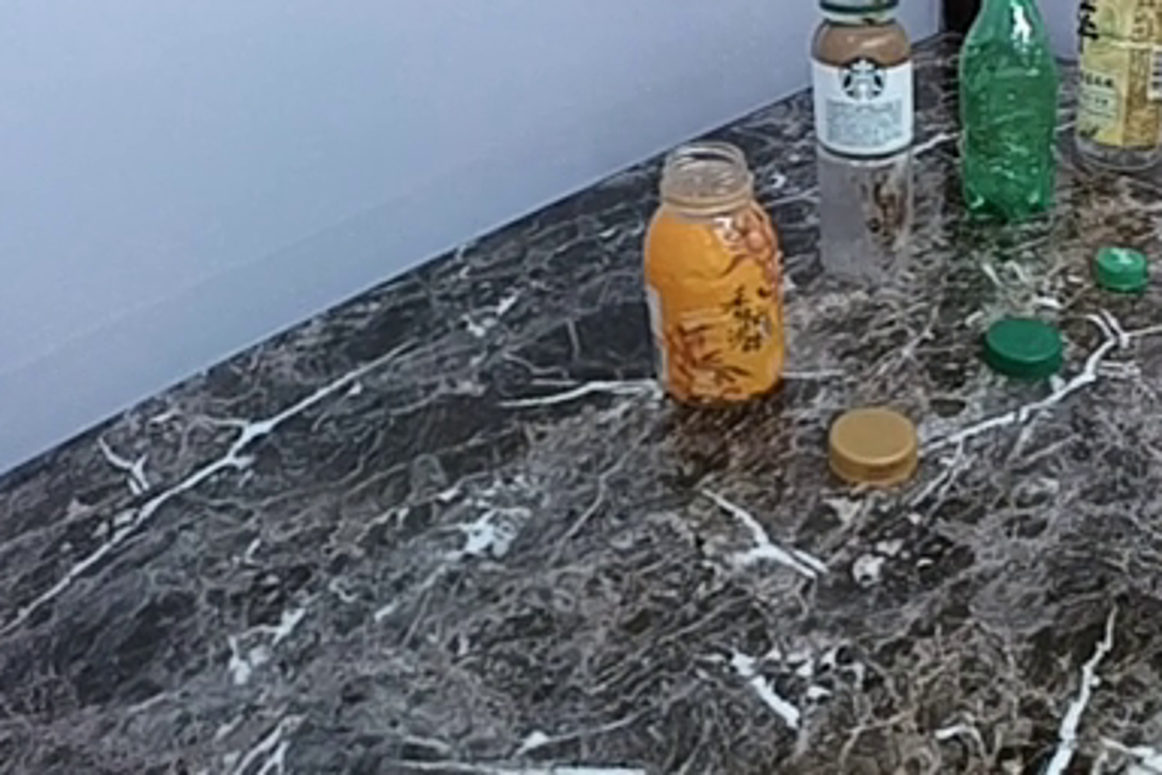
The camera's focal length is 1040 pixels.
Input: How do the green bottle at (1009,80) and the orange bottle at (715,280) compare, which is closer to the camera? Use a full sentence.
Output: Between the orange bottle at (715,280) and the green bottle at (1009,80), the nearer to the camera turns out to be the orange bottle.
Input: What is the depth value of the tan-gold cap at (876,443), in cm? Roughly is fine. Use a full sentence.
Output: The tan-gold cap at (876,443) lies at roughly 42 cm from the camera.
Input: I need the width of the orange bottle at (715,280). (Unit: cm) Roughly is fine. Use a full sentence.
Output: Side to side, the width of the orange bottle at (715,280) is about 6 cm.
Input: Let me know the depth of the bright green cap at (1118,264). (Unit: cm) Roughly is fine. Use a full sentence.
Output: Looking through the camera, the bright green cap at (1118,264) is about 50 cm away.
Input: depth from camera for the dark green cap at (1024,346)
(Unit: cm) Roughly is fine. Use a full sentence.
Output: The dark green cap at (1024,346) appears at a camera distance of 46 cm.
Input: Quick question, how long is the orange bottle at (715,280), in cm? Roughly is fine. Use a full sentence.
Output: Physically, the orange bottle at (715,280) is about 12 cm in length.
